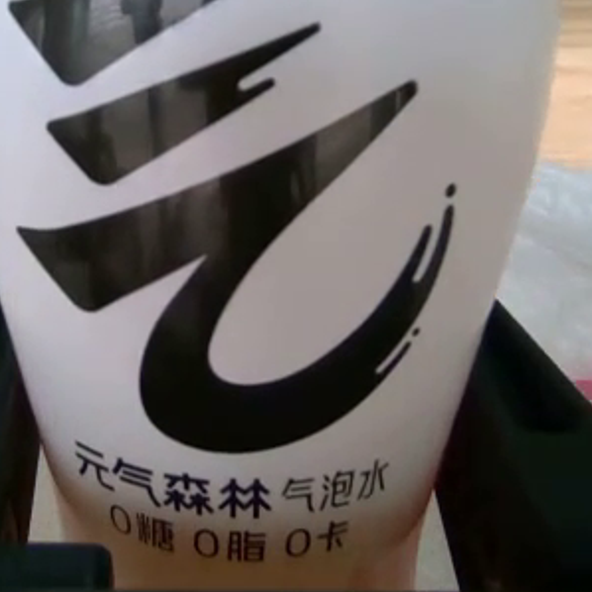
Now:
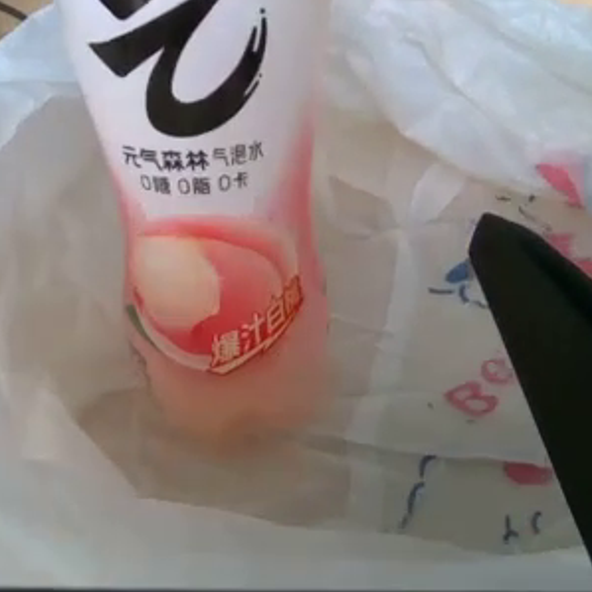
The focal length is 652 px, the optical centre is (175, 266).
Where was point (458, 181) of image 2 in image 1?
hidden
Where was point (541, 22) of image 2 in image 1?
[558, 193]
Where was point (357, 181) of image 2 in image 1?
hidden
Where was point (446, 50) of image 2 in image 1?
hidden
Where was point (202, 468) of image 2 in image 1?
out of view
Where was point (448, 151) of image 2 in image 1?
hidden
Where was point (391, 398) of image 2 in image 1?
out of view
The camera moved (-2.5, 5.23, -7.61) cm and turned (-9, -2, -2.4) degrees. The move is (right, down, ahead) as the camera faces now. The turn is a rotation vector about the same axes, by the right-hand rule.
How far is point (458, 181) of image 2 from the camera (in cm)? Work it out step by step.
Same point in image 1: hidden, so can't triangulate
Depth by eye ≈ 29.4 cm
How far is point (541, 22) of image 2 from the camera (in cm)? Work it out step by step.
Same point in image 1: (558, 193)
Lens distortion: small
With the camera's turn undone = (558, 193) rotated by (9, 2, 2.4) degrees = (606, 101)
Shift in y = 101 − 22 = 79 px
Pixels from centre = 101 − 266 = -165 px
Depth = (focal length × move down − pixels from centre × move ahead) / shift = (652 × 5.23 − (-165) × (-7.61)) / 79 = (3409.96 − 1255.65) / 79 = 2154.31 / 79 = 27.3 cm
